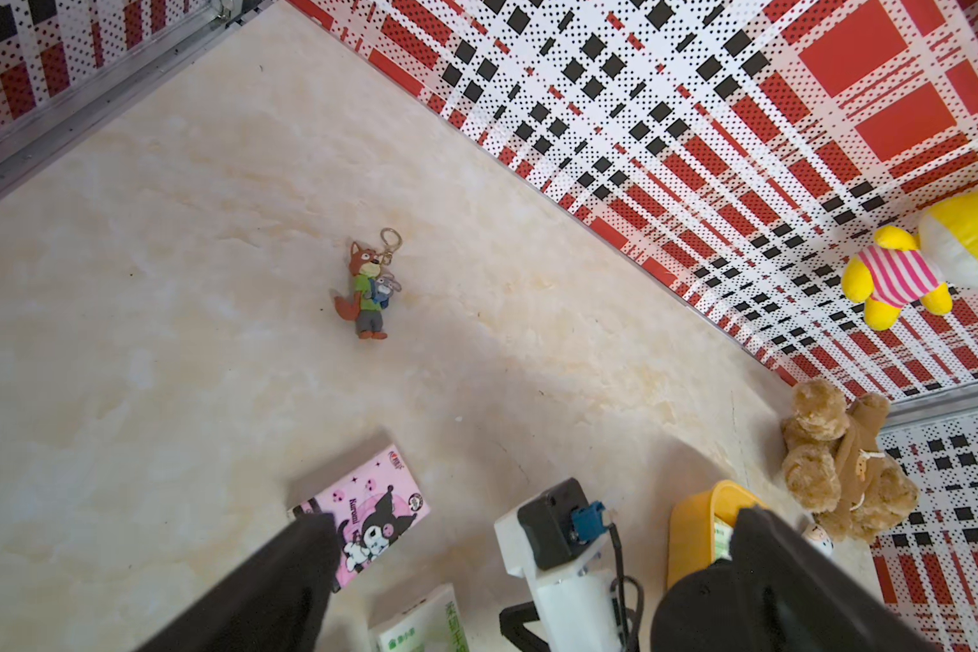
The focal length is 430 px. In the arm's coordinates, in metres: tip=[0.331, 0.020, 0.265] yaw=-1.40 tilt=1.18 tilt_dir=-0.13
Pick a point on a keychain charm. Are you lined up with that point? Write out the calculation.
Keychain charm: at (371, 286)
Going straight down, the gripper lands at: (286, 584)
Gap right in the picture ≈ 0.001 m
Gap up in the picture ≈ 0.196 m
Picture right, in the arm's axes = (cos(yaw), sin(yaw)) = (cos(-1.40), sin(-1.40)) = (0.170, -0.985)
Picture up, in the arm's axes = (-sin(yaw), cos(yaw)) = (0.985, 0.170)
Move = gap right × picture right + gap up × picture up = 0.001 × (0.170, -0.985) + 0.196 × (0.985, 0.170) = (0.193, 0.032) m
Target = tip + move = (0.331, 0.020) + (0.193, 0.032) = (0.524, 0.052) m
Length of the move = √(0.193² + 0.032²) = 0.196 m
Lined up (within 0.02 m)? 0.196 ≥ 0.02, so no
